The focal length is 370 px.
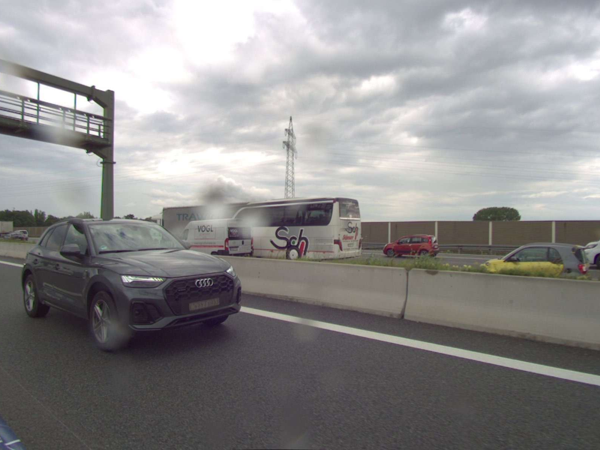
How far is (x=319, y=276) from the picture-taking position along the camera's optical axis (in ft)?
24.3

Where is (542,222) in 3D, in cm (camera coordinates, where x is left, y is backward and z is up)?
(-2220, -3564, 26)

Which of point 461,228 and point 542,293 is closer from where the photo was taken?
point 542,293

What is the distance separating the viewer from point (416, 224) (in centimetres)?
4144

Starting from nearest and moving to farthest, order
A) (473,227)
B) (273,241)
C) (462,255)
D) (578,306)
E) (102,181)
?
(578,306) < (102,181) < (273,241) < (462,255) < (473,227)

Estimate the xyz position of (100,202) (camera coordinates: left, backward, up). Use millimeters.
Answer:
(9968, -18186, 1079)

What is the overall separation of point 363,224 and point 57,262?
15088mm

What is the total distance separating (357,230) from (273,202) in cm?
561

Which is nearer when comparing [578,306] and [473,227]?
[578,306]

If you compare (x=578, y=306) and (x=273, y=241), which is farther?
(x=273, y=241)

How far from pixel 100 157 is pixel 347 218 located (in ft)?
41.3

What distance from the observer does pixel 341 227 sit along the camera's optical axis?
62.0ft

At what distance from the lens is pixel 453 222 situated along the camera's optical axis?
1555 inches

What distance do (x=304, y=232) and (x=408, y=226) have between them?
2450 centimetres

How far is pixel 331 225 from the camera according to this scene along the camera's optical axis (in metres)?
19.4

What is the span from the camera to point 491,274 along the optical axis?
5.60m

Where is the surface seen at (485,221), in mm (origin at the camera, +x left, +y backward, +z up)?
(-18163, -37891, 372)

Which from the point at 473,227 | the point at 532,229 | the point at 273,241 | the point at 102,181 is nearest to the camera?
the point at 102,181

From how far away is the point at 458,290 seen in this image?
5.82 m

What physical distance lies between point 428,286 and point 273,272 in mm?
3342

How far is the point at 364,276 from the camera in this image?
6787mm

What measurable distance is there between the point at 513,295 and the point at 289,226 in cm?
1624

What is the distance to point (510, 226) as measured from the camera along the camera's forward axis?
36943 mm
